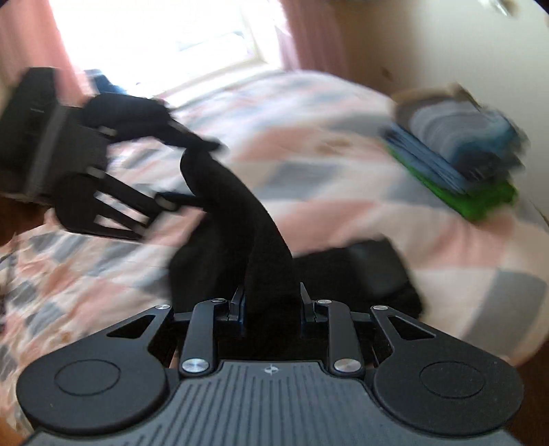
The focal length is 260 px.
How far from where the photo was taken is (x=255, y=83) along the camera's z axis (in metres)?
1.17

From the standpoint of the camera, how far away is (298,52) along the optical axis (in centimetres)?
150.9

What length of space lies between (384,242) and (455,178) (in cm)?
18.0

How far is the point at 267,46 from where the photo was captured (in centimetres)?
182.1

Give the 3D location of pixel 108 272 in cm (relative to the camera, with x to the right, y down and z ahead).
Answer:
(-37.0, 8.2, 48.8)

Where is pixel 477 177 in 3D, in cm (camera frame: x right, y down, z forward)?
(31.3, -8.9, 29.8)

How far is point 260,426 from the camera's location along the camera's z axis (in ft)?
0.13

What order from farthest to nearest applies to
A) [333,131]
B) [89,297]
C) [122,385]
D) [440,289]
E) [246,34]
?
[246,34], [333,131], [89,297], [440,289], [122,385]

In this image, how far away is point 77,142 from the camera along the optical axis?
154mm

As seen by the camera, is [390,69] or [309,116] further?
[390,69]

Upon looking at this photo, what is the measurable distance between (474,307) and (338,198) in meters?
0.29

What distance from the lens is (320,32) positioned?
4.685 ft

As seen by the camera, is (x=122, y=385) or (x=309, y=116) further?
(x=309, y=116)

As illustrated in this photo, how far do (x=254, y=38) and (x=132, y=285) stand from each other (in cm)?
261.0

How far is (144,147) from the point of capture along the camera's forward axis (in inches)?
38.37

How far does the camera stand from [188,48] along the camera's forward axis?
1930 millimetres

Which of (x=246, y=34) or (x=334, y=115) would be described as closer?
(x=334, y=115)

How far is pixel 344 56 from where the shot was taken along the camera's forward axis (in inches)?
64.06

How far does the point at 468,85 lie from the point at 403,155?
1212 mm

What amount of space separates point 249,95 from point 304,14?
1.01 metres

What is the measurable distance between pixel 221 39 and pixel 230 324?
2774 mm

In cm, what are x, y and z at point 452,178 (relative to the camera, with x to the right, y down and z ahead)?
(29.9, -9.7, 35.0)

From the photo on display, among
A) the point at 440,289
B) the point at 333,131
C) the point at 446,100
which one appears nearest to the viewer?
the point at 440,289
